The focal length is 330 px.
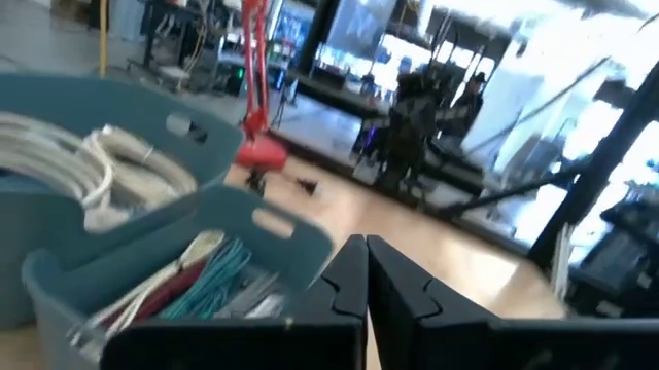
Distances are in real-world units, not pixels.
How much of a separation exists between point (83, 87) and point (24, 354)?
28.0cm

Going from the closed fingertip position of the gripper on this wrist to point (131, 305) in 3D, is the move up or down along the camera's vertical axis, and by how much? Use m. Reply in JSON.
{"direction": "down", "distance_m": 0.066}

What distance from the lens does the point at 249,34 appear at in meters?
0.584

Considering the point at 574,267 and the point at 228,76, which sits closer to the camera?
the point at 574,267

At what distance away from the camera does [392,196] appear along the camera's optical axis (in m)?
0.761

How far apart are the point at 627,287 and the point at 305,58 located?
44.09 inches

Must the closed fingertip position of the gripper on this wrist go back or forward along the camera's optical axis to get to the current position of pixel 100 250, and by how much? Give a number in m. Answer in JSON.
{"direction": "forward", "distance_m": 0.121}

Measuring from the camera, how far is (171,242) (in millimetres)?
303

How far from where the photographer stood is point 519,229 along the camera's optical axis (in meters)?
0.821

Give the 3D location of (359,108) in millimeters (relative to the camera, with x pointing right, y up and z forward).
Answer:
(92, 266, 1110)

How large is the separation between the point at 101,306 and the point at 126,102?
0.270 metres

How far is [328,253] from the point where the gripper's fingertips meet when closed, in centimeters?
20.9

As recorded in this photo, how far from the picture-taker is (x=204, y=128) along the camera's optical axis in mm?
402

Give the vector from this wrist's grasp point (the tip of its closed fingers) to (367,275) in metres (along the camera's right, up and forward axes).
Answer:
(-0.002, -0.002, -0.031)

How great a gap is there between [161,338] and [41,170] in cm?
33.0

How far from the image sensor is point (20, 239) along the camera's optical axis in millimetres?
179

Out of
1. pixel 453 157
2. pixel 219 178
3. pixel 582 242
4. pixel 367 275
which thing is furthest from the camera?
pixel 453 157

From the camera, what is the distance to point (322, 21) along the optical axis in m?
1.139

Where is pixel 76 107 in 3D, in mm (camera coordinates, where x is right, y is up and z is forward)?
(-282, 89, 363)

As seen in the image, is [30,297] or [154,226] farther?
[154,226]

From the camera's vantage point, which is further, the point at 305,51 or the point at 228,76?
the point at 228,76

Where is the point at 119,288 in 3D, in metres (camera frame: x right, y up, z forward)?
(-0.161, -0.076, 0.251)

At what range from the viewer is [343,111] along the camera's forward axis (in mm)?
1138

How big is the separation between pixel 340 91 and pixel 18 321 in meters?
1.021

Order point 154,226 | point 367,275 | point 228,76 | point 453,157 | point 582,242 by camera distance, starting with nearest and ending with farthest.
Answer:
point 367,275 < point 154,226 < point 582,242 < point 453,157 < point 228,76

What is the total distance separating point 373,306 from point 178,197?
0.849 feet

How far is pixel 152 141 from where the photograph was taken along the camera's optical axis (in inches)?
16.56
